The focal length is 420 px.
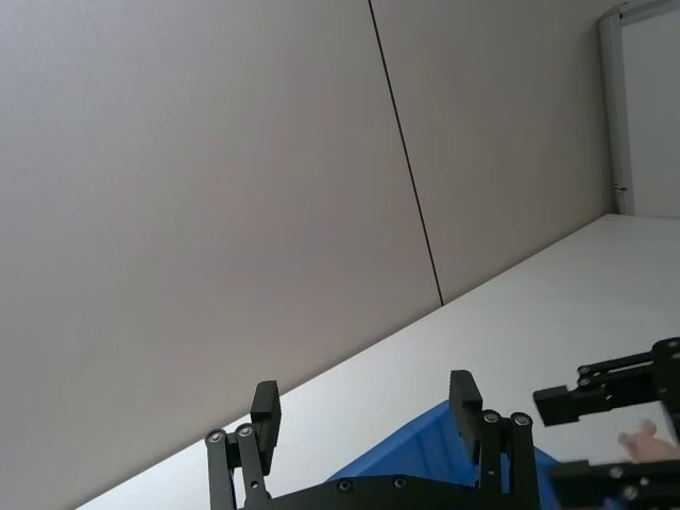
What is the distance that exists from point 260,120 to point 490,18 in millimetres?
390

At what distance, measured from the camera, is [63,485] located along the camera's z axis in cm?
44.4

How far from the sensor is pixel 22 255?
0.408 metres

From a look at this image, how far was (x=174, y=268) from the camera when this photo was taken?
18.73 inches

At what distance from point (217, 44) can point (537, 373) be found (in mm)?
514

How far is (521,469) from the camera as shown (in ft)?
0.430

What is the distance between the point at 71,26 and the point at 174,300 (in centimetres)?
29.5

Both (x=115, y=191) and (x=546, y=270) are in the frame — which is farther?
(x=546, y=270)

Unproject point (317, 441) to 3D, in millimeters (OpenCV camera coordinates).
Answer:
(-27, 212, 459)

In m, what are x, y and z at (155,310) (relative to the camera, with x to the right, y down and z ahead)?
(-0.210, 0.070, 0.470)

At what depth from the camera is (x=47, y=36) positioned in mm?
397

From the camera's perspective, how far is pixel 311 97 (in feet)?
1.720

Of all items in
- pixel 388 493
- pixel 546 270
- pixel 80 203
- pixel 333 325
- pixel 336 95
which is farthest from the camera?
pixel 546 270

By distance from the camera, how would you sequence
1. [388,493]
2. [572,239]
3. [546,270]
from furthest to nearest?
[572,239]
[546,270]
[388,493]

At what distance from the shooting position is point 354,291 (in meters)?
0.591

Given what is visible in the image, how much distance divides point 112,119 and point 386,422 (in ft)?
1.424

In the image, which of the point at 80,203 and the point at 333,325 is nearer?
the point at 80,203

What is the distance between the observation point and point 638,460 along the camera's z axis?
0.305 metres

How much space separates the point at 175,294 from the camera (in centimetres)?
47.8

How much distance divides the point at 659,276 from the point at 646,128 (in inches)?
10.75

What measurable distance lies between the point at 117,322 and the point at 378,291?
337 mm

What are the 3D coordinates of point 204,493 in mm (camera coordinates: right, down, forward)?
(-142, 253, 428)

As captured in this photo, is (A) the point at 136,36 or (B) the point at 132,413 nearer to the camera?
(A) the point at 136,36
